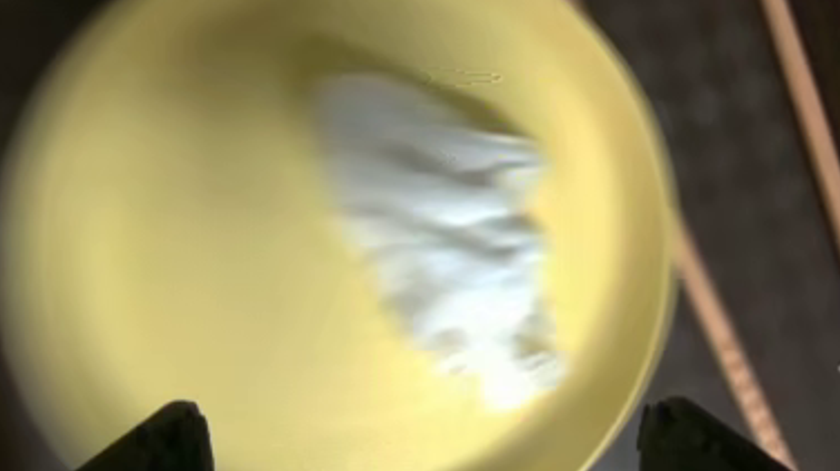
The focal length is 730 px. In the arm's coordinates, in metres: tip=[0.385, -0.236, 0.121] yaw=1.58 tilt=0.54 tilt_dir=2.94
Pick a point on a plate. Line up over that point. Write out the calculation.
Plate: pixel (186, 291)
Spot straight below the gripper: (362, 324)
Offset right in the picture ≈ -0.051 m
Offset up in the picture ≈ 0.010 m
Picture right, in the arm's axes = (cos(yaw), sin(yaw)) = (cos(1.58), sin(1.58)) = (-0.009, 1.000)
Picture up, in the arm's axes = (-sin(yaw), cos(yaw)) = (-1.000, -0.009)
Move = offset right * picture right + offset up * picture up = -0.051 * (-0.009, 1.000) + 0.010 * (-1.000, -0.009) = (-0.010, -0.051) m
New position = tip + move = (0.385, -0.236) + (-0.010, -0.051) = (0.375, -0.287) m
Length of the move = sqrt((-0.010)^2 + (-0.051)^2) = 0.052 m
Lined up already (within 0.02 m)? 0.052 >= 0.02, so no
